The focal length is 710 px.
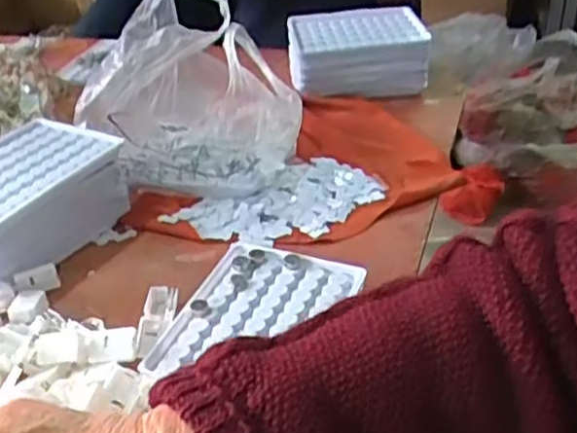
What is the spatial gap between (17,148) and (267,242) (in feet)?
0.664

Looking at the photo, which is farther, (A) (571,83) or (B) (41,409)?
(A) (571,83)

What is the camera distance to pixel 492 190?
1.468 meters

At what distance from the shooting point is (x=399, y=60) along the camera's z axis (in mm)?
711

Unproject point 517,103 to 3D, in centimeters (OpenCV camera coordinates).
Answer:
(46.8, -23.1, 145.7)

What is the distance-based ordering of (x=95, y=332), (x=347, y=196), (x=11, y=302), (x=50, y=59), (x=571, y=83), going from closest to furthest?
(x=95, y=332), (x=11, y=302), (x=347, y=196), (x=50, y=59), (x=571, y=83)

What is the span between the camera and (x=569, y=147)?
1.408 metres

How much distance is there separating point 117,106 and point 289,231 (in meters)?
0.173

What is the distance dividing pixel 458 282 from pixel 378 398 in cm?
7.4

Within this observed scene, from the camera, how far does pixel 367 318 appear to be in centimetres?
31.5

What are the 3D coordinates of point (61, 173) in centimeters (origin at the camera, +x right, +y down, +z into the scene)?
(-15.9, -3.0, 49.1)

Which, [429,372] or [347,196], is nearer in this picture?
[429,372]

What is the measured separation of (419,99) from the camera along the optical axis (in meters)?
0.725

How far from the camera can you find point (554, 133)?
1.438 m

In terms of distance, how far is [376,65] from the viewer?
710 mm

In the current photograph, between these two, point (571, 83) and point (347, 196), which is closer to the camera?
point (347, 196)

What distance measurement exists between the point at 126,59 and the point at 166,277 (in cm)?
19.0

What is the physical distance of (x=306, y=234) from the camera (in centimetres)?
52.3

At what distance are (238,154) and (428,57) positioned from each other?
10.14 inches

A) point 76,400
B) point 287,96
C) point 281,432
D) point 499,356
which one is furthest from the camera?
point 287,96

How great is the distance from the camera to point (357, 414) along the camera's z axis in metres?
0.283

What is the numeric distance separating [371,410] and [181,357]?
149 mm

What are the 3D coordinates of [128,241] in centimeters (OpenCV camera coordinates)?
(-12.0, 1.9, 52.9)
